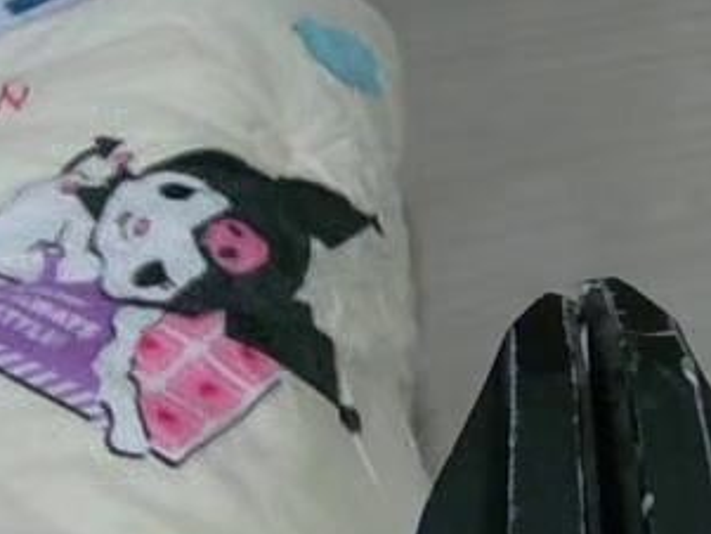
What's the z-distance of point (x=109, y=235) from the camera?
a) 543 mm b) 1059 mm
a
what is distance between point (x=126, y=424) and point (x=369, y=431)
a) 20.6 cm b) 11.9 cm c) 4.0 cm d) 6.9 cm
b
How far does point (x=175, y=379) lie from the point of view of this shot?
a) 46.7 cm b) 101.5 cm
a
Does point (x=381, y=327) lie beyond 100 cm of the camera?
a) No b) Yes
a
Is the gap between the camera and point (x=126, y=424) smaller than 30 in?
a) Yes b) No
a
